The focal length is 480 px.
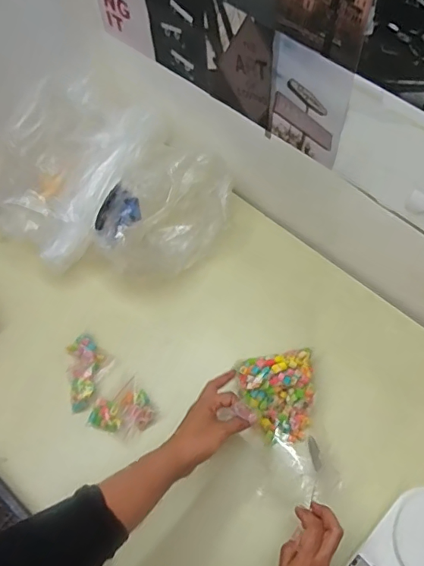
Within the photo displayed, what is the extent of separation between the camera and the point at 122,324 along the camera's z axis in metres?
0.778

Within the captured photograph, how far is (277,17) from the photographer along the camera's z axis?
1.877ft

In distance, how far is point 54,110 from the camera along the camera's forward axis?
2.842ft

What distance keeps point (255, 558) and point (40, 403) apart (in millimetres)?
388

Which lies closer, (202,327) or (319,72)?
(319,72)

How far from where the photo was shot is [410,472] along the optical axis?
662 millimetres

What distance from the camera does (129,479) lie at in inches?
20.30

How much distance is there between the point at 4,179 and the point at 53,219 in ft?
0.341

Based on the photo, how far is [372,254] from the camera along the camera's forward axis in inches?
31.03

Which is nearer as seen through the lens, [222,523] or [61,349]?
[222,523]

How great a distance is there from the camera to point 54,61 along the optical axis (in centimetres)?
84.9

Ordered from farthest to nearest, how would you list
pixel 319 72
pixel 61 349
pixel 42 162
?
1. pixel 42 162
2. pixel 61 349
3. pixel 319 72

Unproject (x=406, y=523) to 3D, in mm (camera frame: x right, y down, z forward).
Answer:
(260, 321, 603)

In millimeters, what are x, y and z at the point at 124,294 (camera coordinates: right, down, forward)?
(-136, 19, 771)

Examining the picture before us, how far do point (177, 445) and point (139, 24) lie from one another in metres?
0.643

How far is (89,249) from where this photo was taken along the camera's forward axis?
805 mm

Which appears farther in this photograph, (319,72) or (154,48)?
(154,48)

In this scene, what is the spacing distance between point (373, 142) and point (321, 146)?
79 millimetres

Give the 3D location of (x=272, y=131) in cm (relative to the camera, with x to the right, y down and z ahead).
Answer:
(9.3, -22.6, 72.0)

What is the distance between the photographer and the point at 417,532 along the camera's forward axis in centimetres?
59.8

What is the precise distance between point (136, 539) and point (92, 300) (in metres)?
0.366

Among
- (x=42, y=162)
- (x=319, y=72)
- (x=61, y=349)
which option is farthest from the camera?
(x=42, y=162)

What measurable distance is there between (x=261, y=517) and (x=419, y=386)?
32.4 cm
